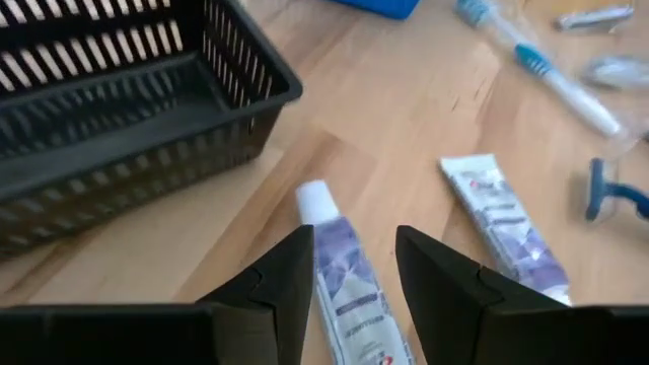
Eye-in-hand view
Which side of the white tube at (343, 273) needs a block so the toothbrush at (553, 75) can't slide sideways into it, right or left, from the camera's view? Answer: Right.
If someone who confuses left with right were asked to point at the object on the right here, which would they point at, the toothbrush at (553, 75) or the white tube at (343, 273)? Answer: The white tube.
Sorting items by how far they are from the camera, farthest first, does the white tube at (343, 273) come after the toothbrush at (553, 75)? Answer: Yes.
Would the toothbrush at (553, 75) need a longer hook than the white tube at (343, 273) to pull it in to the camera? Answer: Yes.
